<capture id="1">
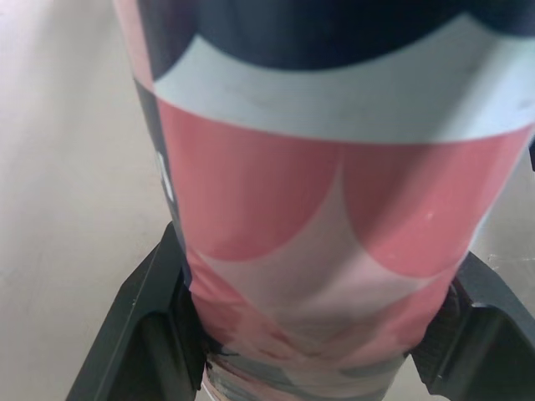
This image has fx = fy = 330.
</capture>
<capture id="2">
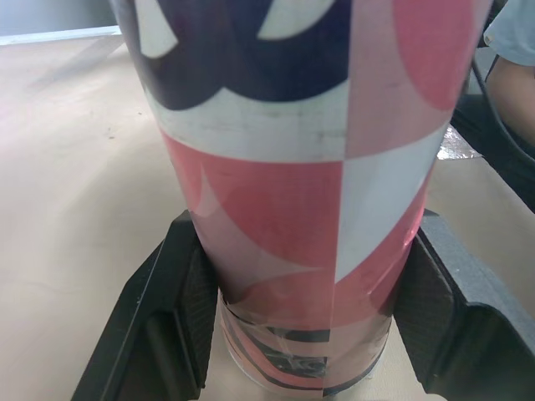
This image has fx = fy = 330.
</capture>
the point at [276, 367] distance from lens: 3.1 in.
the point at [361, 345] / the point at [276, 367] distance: 0.8 in.
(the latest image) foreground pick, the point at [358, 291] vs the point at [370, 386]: The point at [358, 291].
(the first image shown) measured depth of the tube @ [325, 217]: 1.9 in.
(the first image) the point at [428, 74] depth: 1.5 in.
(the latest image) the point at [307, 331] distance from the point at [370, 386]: 1.3 in.
